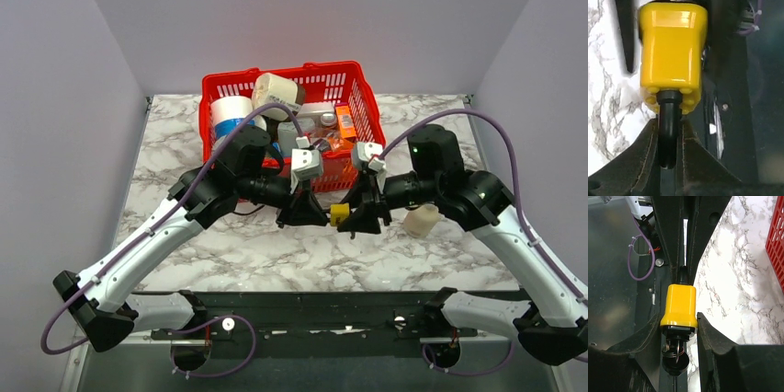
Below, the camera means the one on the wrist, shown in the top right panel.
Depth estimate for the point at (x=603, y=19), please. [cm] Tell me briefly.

The depth of the point at (x=603, y=19) is 50.5 centimeters.

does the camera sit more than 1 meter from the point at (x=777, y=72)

no

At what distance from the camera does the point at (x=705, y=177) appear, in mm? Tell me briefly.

The point at (x=705, y=177) lies at roughly 81 millimeters from the camera.

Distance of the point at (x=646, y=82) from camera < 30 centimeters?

yes

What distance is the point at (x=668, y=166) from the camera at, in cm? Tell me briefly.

The point at (x=668, y=166) lies at roughly 9.0 centimeters from the camera.

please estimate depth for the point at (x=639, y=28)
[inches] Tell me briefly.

The distance between the lens and the point at (x=639, y=28) is 5.0 inches.

